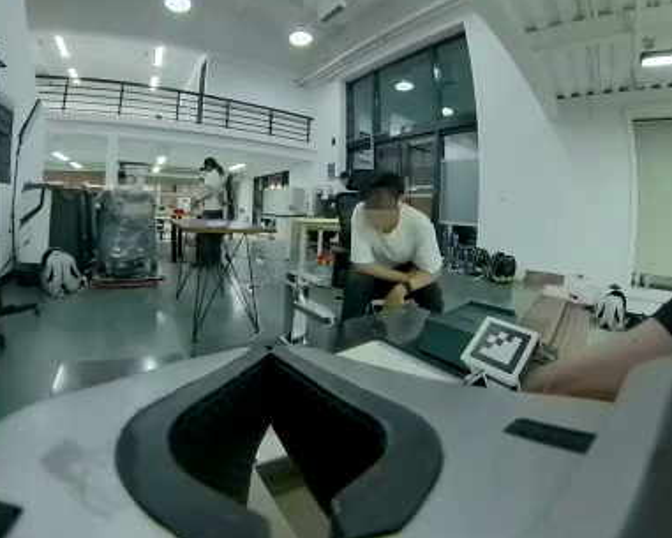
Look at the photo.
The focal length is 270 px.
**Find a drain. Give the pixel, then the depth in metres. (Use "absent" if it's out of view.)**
absent

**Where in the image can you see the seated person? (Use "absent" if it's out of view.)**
column 392, row 253

